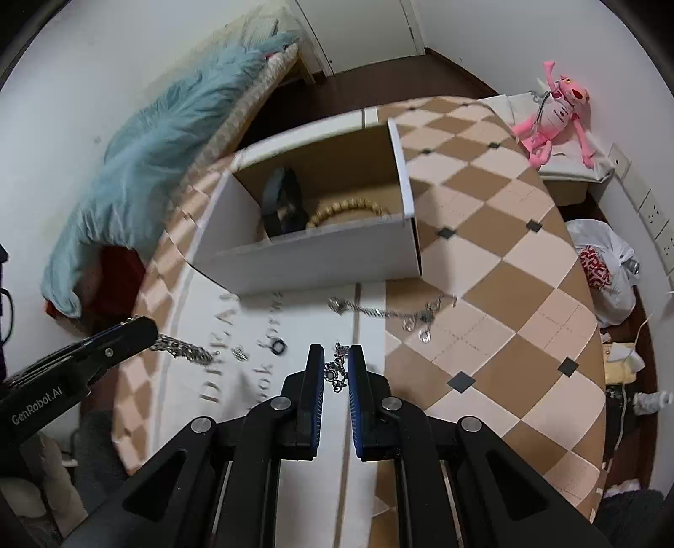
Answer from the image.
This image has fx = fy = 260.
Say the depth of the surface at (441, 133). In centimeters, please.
26.2 centimeters.
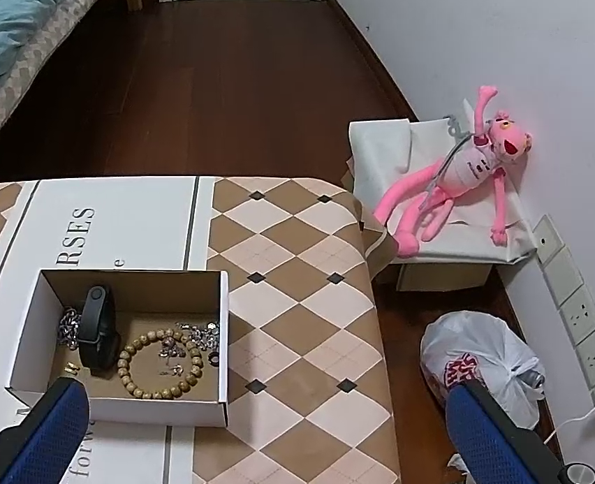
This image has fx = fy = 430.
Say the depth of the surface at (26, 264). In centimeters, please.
42.6 centimeters.
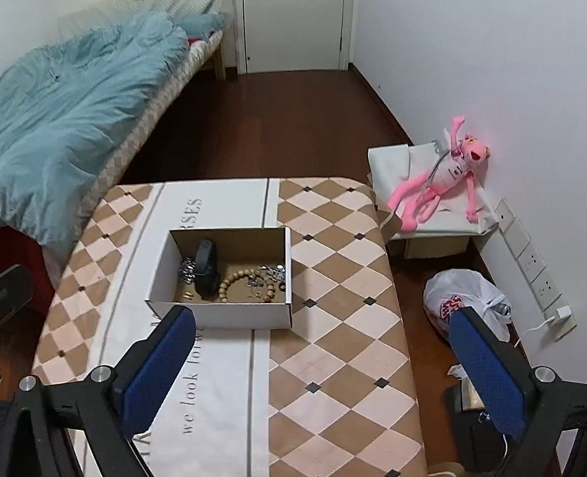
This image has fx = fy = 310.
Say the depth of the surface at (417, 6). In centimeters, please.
99.8 centimeters.
